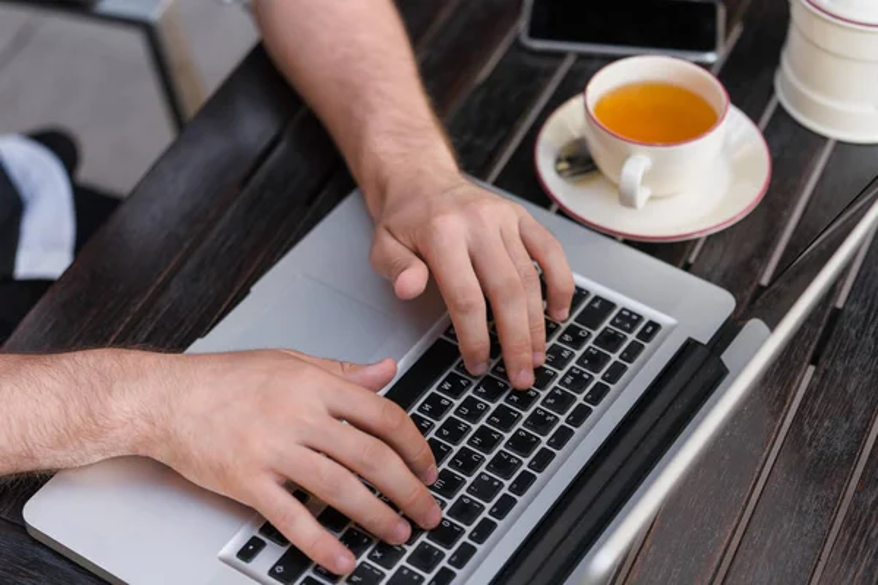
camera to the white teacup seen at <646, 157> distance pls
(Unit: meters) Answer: 1.019
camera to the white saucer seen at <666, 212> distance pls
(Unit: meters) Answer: 1.053
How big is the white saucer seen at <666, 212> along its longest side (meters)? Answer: 0.145
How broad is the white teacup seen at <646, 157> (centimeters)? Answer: 8.6
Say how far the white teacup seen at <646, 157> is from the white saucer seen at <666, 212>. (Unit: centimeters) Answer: 5.0
